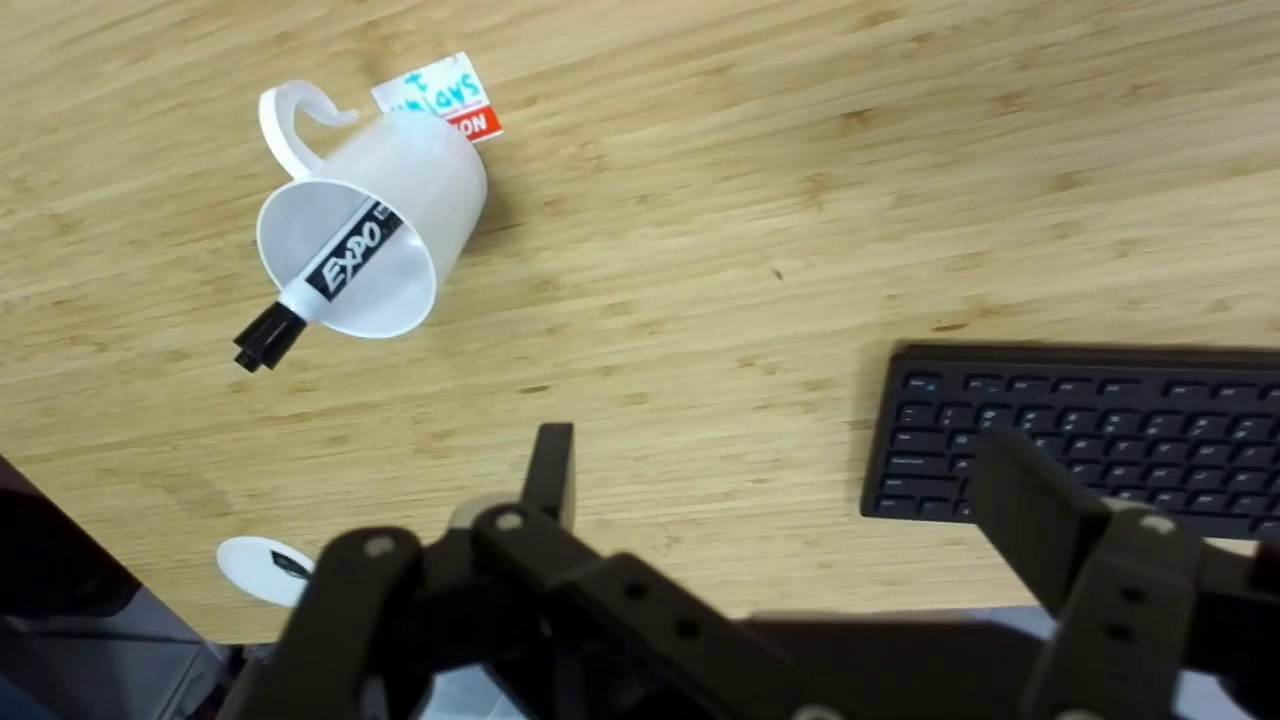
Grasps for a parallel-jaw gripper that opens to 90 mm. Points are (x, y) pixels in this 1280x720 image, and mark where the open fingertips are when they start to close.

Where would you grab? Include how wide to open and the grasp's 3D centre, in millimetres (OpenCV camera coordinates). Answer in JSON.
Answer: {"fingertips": [[261, 195], [477, 249]], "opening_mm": 90, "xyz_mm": [-111, -58, 302]}

